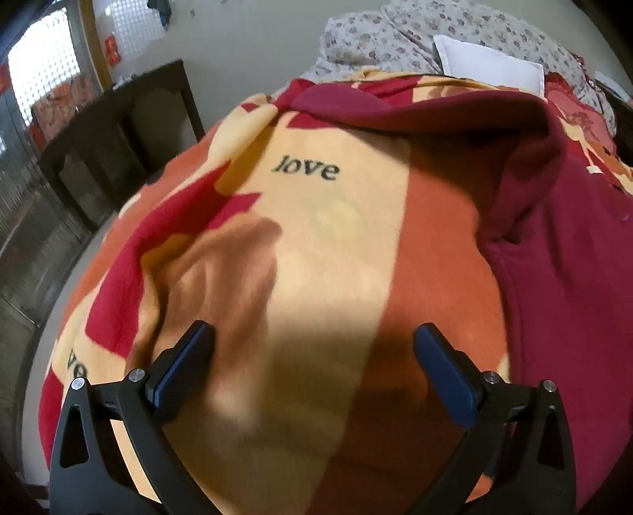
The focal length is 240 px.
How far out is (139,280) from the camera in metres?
0.107

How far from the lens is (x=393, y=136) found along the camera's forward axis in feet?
0.597

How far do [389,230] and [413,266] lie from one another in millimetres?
27

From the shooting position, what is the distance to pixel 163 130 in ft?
4.554

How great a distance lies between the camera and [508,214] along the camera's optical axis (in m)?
0.106

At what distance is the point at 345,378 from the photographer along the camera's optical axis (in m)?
0.097

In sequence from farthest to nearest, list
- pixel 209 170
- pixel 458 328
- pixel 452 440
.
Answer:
pixel 209 170
pixel 458 328
pixel 452 440

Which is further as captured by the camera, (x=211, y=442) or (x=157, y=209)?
(x=157, y=209)

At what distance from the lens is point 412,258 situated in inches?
5.08

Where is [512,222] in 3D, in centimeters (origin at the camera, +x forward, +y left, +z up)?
(11.0, -12.1, 2.2)

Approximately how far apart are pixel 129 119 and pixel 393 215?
2.228m

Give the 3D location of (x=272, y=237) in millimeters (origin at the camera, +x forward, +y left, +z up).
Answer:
(137, 23, 12)

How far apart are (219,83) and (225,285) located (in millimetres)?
1523

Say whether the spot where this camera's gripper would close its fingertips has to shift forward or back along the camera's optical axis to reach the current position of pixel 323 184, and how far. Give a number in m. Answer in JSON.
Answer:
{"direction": "forward", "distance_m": 0.037}

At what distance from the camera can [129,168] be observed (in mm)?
1537

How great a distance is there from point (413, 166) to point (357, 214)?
0.068m

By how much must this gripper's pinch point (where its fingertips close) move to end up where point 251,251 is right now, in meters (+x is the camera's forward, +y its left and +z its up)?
(0.002, 0.034, 0.039)

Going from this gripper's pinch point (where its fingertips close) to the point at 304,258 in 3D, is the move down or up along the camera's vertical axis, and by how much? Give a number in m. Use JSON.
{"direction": "up", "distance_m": 0.035}

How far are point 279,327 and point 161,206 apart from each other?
10.1cm

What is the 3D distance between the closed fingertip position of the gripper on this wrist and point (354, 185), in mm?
96

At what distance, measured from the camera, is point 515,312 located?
99 millimetres

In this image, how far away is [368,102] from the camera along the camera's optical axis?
208 millimetres

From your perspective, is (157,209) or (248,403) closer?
(248,403)

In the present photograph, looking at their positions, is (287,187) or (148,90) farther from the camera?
(148,90)

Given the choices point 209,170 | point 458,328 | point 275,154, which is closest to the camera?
point 458,328

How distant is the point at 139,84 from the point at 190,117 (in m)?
0.509

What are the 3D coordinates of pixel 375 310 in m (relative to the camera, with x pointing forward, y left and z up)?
(0.114, -0.030, -0.025)
